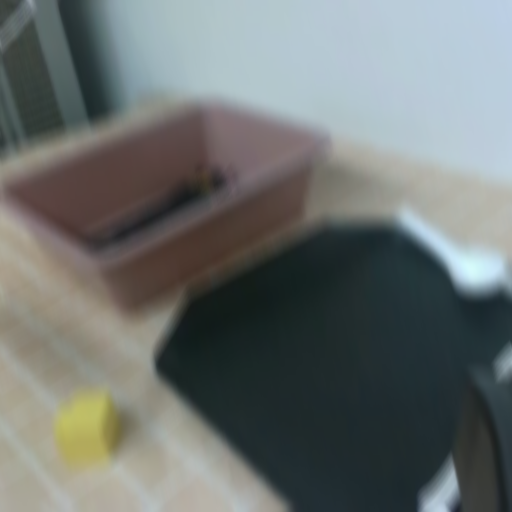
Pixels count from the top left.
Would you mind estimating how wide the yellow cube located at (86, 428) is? Looks like 0.051 m.
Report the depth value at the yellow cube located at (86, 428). It's 0.470 m away.
